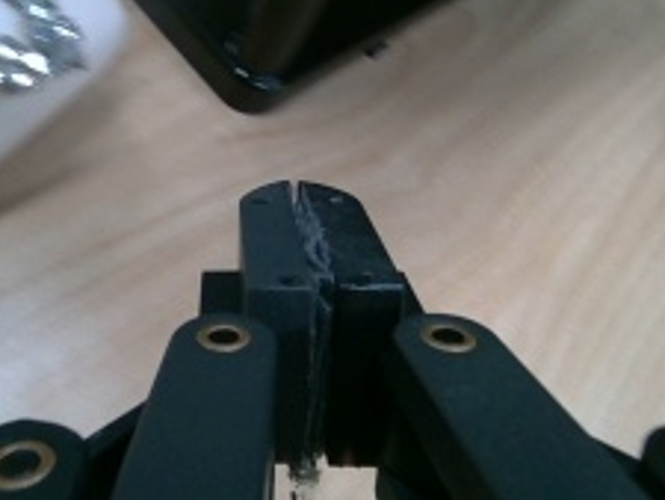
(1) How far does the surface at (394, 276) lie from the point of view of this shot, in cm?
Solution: 8.4 cm
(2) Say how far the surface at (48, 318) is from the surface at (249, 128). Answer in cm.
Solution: 8.6 cm
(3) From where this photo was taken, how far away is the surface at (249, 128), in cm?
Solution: 19.8 cm
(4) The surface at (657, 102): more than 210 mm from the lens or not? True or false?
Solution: true
